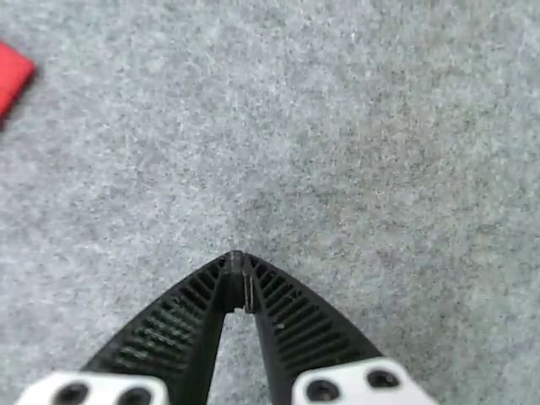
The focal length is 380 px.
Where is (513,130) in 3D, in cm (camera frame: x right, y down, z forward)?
(9.8, -2.7, 14.9)

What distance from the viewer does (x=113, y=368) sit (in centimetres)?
7.9

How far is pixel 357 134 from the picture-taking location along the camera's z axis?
0.142 meters

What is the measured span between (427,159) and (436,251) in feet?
0.116

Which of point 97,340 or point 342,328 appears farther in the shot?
point 97,340

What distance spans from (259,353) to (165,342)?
6.4 centimetres

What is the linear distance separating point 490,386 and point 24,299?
7.06 inches

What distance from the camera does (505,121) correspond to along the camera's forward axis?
0.148 meters

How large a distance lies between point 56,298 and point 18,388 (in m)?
0.035

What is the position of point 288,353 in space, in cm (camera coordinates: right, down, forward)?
(0.6, 3.3, 8.3)

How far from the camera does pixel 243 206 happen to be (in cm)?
13.9

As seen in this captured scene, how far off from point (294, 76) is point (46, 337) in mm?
127

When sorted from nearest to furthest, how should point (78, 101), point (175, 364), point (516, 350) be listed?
point (175, 364)
point (78, 101)
point (516, 350)

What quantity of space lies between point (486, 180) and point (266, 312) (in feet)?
0.348

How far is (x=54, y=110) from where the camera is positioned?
13.1 centimetres

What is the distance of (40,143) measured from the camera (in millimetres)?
131

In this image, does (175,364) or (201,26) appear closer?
(175,364)

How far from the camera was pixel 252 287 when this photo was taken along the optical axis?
0.112 meters

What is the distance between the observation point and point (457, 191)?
0.148 metres

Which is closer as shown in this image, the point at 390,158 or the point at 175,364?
the point at 175,364

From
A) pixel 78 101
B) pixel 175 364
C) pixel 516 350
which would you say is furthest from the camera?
pixel 516 350

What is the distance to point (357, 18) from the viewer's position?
14.0 centimetres

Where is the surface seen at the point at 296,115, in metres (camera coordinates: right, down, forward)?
(0.013, -0.031, 0.140)
